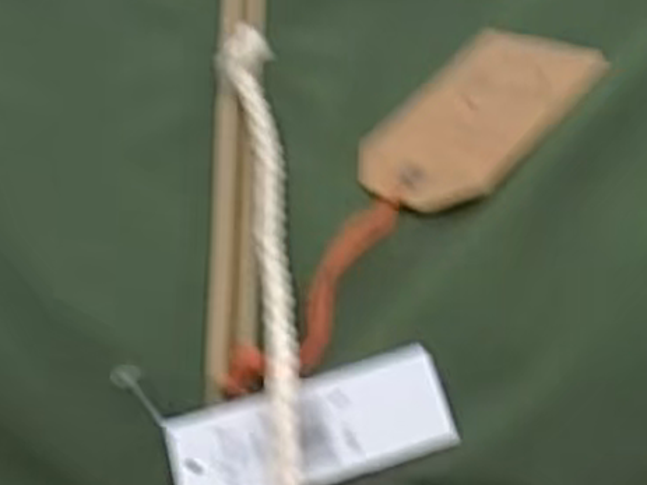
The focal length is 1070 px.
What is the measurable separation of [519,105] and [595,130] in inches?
1.47

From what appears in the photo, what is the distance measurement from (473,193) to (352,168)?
51 mm

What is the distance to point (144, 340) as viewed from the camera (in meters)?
0.364

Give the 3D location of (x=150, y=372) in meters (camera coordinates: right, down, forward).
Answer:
(-0.055, 0.042, 0.355)

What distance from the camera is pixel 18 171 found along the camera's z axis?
1.323 feet

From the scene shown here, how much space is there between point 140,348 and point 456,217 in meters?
0.115

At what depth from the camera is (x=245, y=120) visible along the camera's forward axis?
41.6 cm

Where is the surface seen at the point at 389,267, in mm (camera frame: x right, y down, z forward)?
(22, 8, 364)

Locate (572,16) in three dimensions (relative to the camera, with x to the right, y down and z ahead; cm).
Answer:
(10.2, -9.3, 44.1)

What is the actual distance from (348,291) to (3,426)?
11.6cm

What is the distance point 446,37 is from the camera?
459mm

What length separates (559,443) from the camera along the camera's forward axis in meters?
0.314

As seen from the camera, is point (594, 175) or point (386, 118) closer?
point (594, 175)

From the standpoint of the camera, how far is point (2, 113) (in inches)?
16.57

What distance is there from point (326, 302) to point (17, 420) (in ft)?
0.340

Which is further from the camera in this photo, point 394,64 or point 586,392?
point 394,64

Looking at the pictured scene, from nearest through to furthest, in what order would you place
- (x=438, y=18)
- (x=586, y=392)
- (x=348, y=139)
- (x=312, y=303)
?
1. (x=586, y=392)
2. (x=312, y=303)
3. (x=348, y=139)
4. (x=438, y=18)

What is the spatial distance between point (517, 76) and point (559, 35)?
0.102 feet

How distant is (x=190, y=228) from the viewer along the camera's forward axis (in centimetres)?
39.1

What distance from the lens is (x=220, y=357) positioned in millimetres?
358

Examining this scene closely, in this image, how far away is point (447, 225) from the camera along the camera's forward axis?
1.224ft

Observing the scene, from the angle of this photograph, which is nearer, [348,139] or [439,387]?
[439,387]

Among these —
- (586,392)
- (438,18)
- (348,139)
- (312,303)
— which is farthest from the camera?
(438,18)
